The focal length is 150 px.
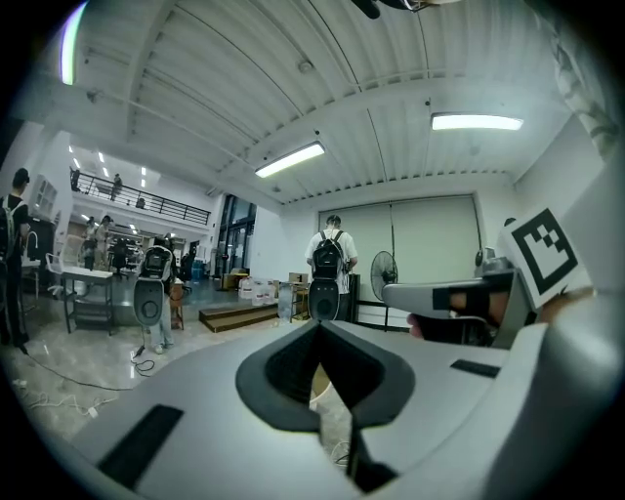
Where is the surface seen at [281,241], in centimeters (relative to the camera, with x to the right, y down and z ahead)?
(-92.8, -23.3, 399.0)

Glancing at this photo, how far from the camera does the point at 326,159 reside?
87.81 inches

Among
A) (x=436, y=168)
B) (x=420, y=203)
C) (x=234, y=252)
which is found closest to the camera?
(x=436, y=168)

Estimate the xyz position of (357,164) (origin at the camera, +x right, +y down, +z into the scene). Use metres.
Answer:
(0.730, -1.480, 2.292)

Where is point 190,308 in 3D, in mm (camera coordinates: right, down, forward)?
(-2231, 1041, 2086)

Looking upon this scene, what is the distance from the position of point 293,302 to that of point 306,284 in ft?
1.866

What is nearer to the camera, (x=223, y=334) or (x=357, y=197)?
(x=223, y=334)

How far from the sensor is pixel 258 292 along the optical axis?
3177mm

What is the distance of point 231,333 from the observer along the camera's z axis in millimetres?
1940

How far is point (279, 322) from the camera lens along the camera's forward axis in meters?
2.705

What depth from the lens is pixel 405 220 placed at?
8.933ft

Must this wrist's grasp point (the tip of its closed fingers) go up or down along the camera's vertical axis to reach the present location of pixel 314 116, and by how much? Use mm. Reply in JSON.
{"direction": "up", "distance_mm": 1598}

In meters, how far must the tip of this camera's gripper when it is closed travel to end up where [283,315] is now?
3.181

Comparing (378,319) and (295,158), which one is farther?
(378,319)

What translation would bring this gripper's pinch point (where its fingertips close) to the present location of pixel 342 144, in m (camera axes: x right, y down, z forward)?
(0.380, -1.601, 1.754)

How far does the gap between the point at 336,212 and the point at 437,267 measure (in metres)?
2.482

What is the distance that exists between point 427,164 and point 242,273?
5.300 metres

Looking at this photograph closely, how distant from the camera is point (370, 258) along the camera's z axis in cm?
298.6

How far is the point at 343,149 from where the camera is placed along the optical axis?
197.8cm

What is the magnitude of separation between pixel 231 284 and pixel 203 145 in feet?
12.472

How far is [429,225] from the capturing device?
2482 millimetres

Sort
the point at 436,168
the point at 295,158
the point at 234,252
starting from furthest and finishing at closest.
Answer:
the point at 234,252, the point at 436,168, the point at 295,158

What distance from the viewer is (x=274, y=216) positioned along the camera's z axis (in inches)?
167.23

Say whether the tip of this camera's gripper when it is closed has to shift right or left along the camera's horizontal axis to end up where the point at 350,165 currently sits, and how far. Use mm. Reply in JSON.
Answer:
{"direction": "right", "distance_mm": 593}

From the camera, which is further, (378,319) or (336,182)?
(336,182)

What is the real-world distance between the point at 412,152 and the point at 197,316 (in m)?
4.598

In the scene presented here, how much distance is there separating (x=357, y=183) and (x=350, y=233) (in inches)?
44.05
